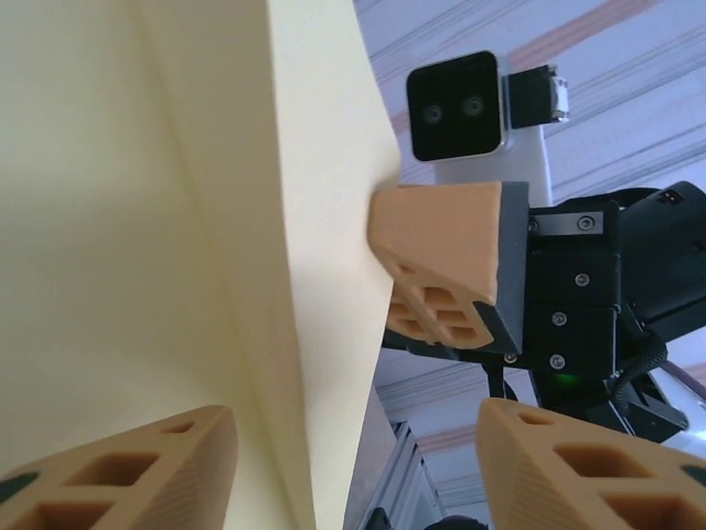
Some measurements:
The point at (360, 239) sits 4in from the camera.
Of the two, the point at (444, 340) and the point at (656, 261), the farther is the point at (656, 261).
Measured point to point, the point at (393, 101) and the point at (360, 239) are 25in apart.
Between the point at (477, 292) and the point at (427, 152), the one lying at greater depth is the point at (427, 152).
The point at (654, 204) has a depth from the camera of 8in.
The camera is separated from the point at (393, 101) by 27in.
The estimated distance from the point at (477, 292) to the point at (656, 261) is 6in.
